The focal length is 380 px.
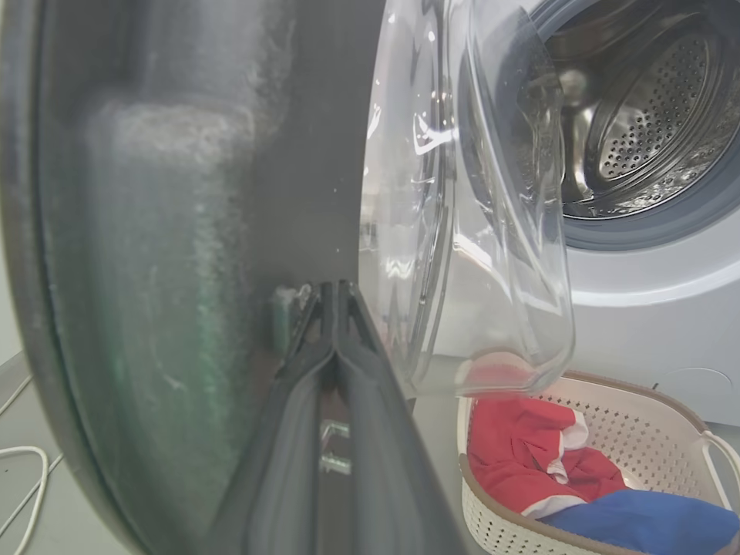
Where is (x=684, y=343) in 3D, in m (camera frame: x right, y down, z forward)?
(0.456, 0.096, 0.556)

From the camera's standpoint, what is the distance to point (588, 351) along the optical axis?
60.6 centimetres

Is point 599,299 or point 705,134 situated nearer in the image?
point 705,134

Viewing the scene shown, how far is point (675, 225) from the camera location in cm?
49.3

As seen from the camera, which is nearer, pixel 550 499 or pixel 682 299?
pixel 550 499

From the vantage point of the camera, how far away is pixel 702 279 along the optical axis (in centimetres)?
51.3

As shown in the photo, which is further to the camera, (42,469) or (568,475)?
(42,469)

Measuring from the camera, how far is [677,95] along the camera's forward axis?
17.11 inches

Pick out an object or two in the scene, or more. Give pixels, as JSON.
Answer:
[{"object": "door", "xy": [170, 230]}]

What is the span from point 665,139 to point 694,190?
0.081m

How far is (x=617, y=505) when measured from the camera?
39.6 cm

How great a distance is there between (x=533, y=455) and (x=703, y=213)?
383 millimetres

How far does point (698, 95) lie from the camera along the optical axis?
1.404 ft

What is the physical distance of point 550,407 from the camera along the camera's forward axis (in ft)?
1.830

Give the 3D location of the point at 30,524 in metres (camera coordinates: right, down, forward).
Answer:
(-0.528, 0.387, 0.543)

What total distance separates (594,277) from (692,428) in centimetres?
22.5

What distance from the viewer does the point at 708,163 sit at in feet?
1.553

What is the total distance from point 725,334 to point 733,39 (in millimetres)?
382
